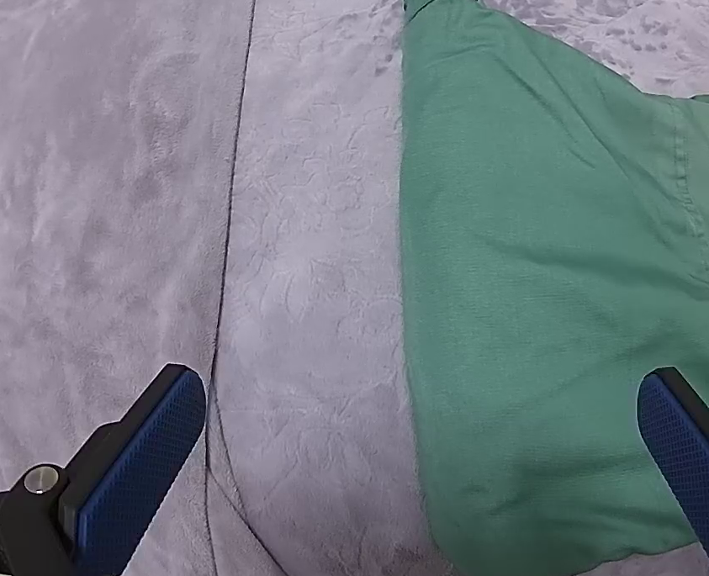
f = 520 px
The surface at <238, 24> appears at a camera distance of thirty-four centimetres.
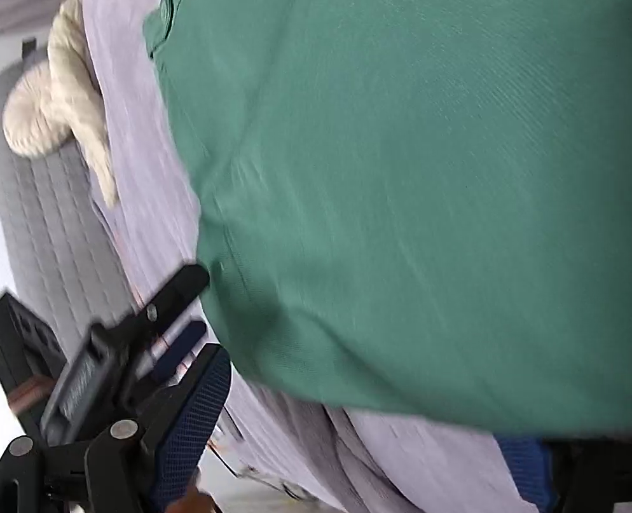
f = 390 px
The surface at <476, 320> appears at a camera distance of nine centimetres.
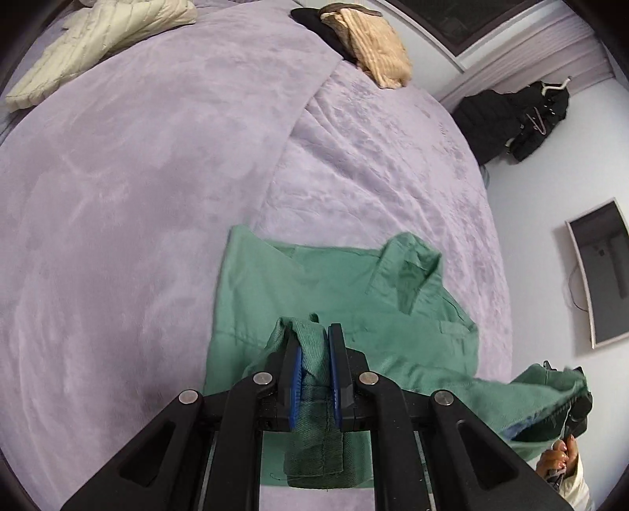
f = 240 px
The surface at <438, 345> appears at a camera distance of thirty-seven centimetres.
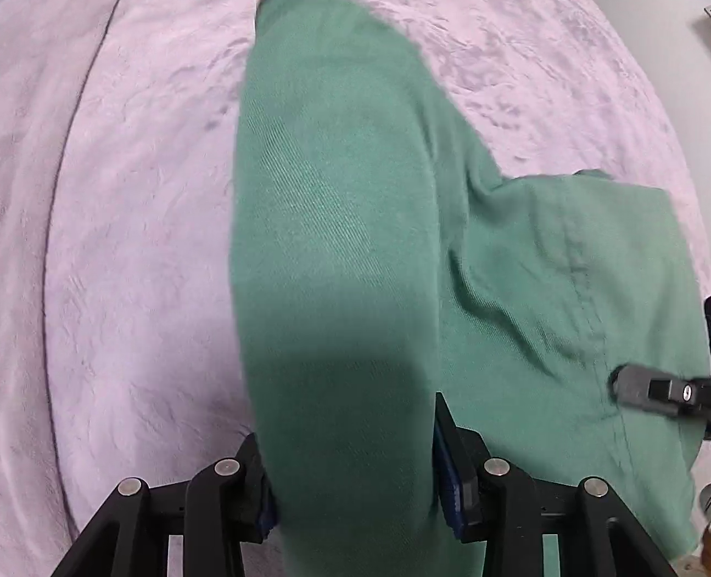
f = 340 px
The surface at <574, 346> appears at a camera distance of fifteen centimetres.
